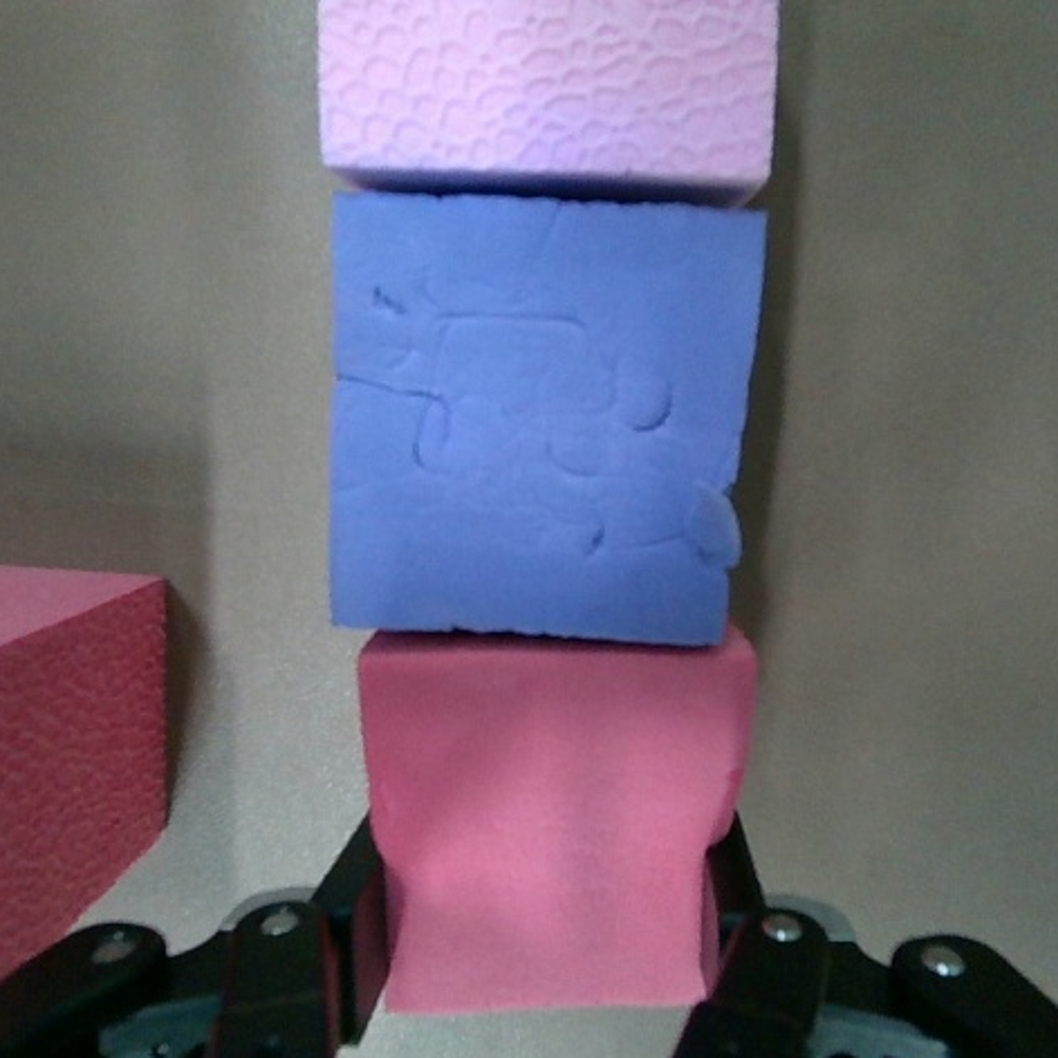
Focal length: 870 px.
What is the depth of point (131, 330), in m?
0.17
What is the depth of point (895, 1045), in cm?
10.2
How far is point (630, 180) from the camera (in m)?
0.12
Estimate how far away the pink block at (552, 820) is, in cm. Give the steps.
True size ≈ 5.3 cm
Endpoints: (376, 822), (728, 820)
Size in pixels = √((728 − 376)² + (822 − 820)²) = 352 px
Distance = focal length × true size ÷ size in pixels = 870 × 5.3 ÷ 352 = 13.1 cm
